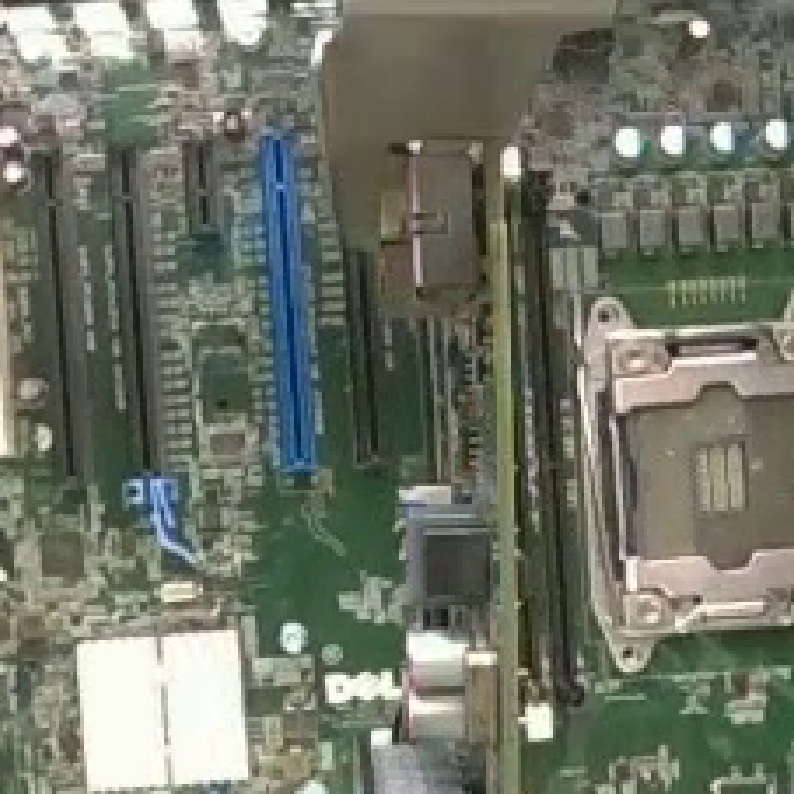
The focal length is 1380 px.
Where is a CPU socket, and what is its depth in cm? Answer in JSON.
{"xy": [715, 428], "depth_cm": 38.8}
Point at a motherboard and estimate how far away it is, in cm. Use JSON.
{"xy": [211, 456], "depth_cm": 38.7}
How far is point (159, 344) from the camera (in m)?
0.386
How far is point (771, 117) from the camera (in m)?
0.388
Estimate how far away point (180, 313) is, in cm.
38.6
